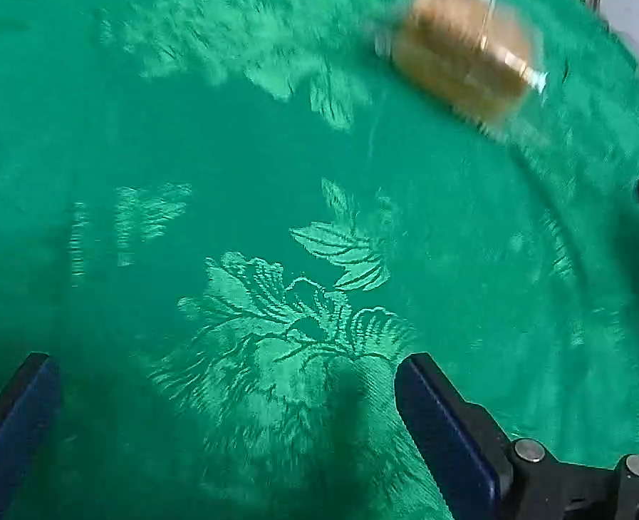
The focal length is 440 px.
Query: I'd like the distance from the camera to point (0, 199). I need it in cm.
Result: 13.2cm
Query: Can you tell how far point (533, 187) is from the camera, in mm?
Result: 231mm
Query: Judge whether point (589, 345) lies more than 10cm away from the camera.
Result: Yes
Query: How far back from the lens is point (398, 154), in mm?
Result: 204mm
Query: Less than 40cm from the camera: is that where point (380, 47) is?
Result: Yes
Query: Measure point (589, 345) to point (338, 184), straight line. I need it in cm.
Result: 15.4cm
